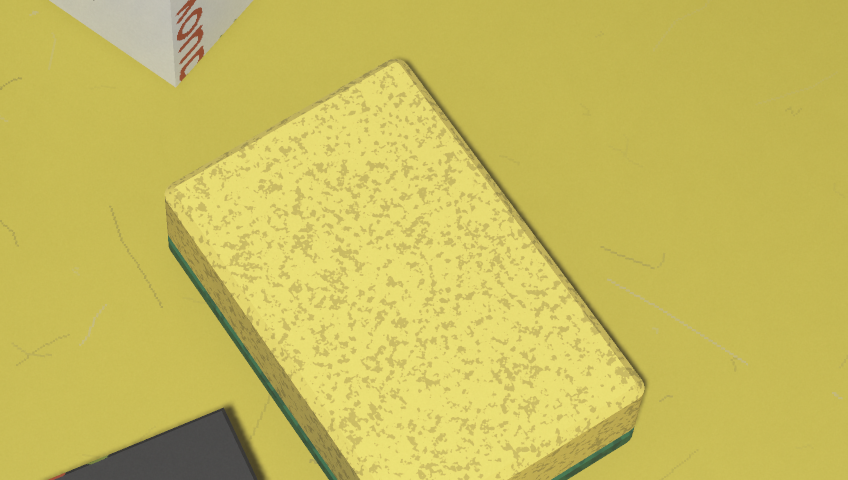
Operator: i need the depth for the sponge located at (399, 296)
Robot: About 660 millimeters
Operator: Say how far the sponge located at (399, 296) is from the point at (795, 95).
Robot: About 113 millimeters
Operator: Is the gap between the camera and the point at (133, 184) smaller than 2000 millimeters?
Robot: Yep
Operator: Estimate the camera's range to the point at (46, 465).
Robot: About 671 millimeters
Operator: From the camera, how far is the point at (575, 335)?
Robot: About 658 millimeters
Operator: what depth is the point at (527, 71) at
Robot: About 715 millimeters
Operator: Compute the depth of the point at (99, 191) in camera coordinates.
Robot: About 698 millimeters
Operator: Can you estimate how far the point at (46, 465) is from the point at (99, 191)?
Robot: About 65 millimeters
